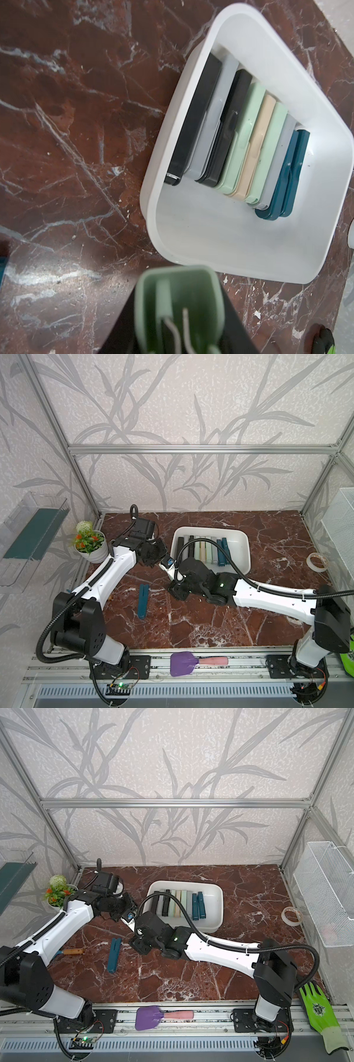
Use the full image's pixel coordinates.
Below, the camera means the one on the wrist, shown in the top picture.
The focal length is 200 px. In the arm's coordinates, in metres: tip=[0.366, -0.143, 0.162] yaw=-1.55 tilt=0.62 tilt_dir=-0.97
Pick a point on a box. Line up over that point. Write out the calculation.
Box: pixel (325, 123)
Where the gripper would land: (109, 206)
Offset right in the image ≈ 0.329 m
Offset up in the image ≈ 0.095 m
Image right, in the arm's axes = (cos(yaw), sin(yaw)) = (cos(-1.55), sin(-1.55)) = (0.021, -1.000)
Image up, in the arm's axes = (-sin(yaw), cos(yaw)) = (1.000, 0.021)
Move = offset right × image right + offset up × image up = 0.329 × (0.021, -1.000) + 0.095 × (1.000, 0.021) = (0.102, -0.327) m
New position = tip + move = (0.366, -0.143) + (0.102, -0.327) = (0.468, -0.470) m
Distance to move = √(0.102² + (-0.327)²) = 0.343 m
Lined up before the move (within 0.02 m)? 0.343 ≥ 0.02, so no
